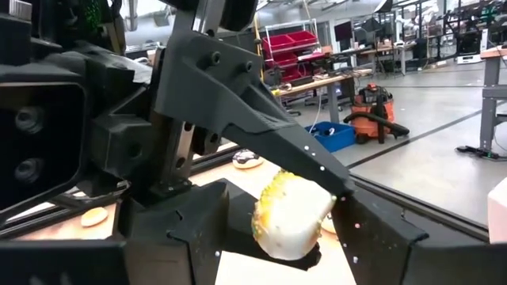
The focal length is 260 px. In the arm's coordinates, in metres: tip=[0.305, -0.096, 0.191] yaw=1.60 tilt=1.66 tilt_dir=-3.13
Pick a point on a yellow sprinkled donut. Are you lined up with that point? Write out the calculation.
Yellow sprinkled donut: at (289, 215)
Spot straight below the gripper: (279, 187)
Offset right in the image ≈ 0.001 m
Offset up in the image ≈ -0.022 m
Image right, in the arm's axes = (cos(yaw), sin(yaw)) = (cos(1.60), sin(1.60)) = (-0.029, 1.000)
Image up, in the arm's axes = (-sin(yaw), cos(yaw)) = (-1.000, -0.029)
Move = offset right · image right + offset up · image up = 0.001 · (-0.029, 1.000) + (-0.022) · (-1.000, -0.029) = (0.022, 0.002) m
Target = tip + move = (0.305, -0.096) + (0.022, 0.002) = (0.327, -0.094) m
Length of the move = √(0.022² + 0.002²) = 0.022 m
Lined up (within 0.02 m)? 0.022 ≥ 0.02, so no
